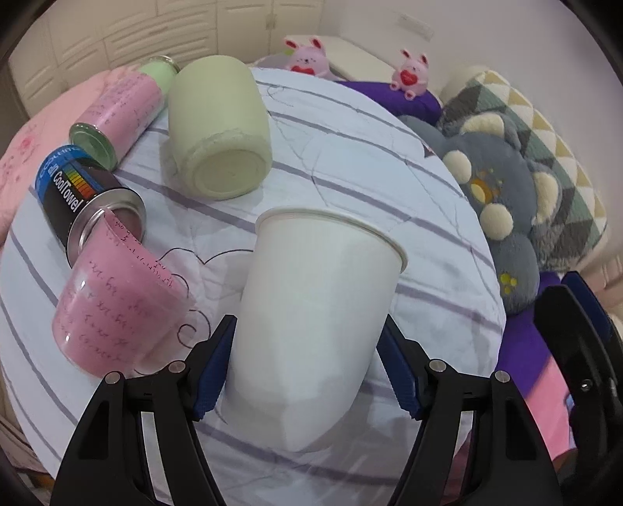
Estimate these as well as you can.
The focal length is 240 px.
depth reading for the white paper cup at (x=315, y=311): 7.2 cm
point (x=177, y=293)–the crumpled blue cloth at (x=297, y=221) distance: not in this picture
